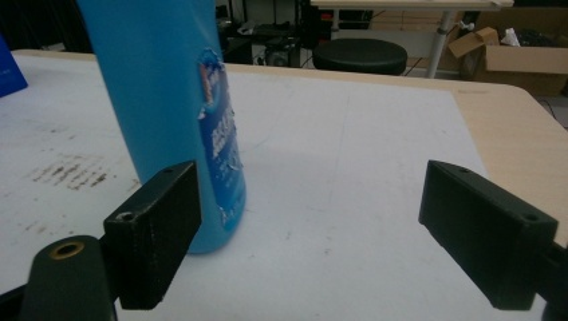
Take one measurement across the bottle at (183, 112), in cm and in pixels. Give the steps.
Real span ≈ 5.5 cm
Endpoints: (123, 133), (229, 97)
Apparent span = sqrt((229 - 123)^2 + (133 - 97)^2) = 112 px
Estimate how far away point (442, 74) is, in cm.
219.1
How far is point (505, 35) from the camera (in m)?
1.91
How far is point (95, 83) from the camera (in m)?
0.42
